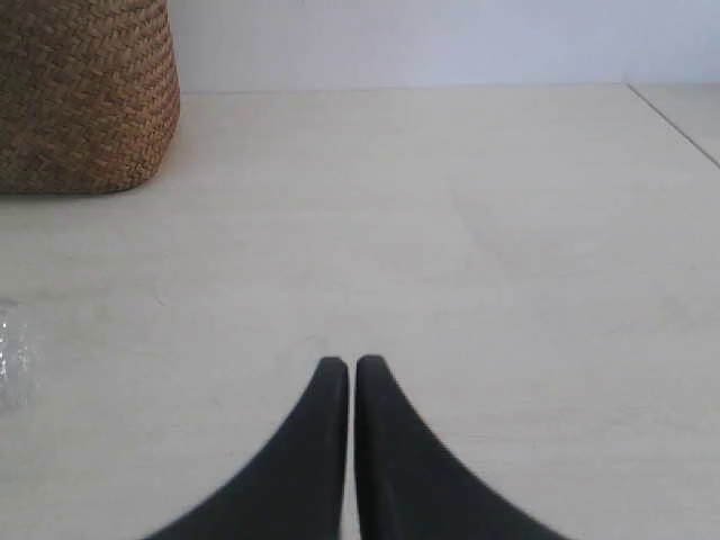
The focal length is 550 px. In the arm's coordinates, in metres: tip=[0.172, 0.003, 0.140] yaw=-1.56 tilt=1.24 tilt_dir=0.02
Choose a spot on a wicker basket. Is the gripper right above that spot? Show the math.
Wicker basket: at (86, 97)
Going straight down, the gripper lands: below the picture
Gap right in the picture ≈ -0.195 m
Gap up in the picture ≈ 0.308 m
Picture right, in the arm's axes = (cos(yaw), sin(yaw)) = (cos(-1.56), sin(-1.56)) = (0.011, -1.000)
Picture up, in the arm's axes = (-sin(yaw), cos(yaw)) = (1.000, 0.011)
Move = gap right * picture right + gap up * picture up = -0.195 * (0.011, -1.000) + 0.308 * (1.000, 0.011) = (0.306, 0.198) m
Target = tip + move = (0.172, 0.003) + (0.306, 0.198) = (0.478, 0.201) m
Length of the move = sqrt(0.306^2 + 0.198^2) = 0.364 m
Lined up (within 0.02 m)? 0.364 >= 0.02, so no
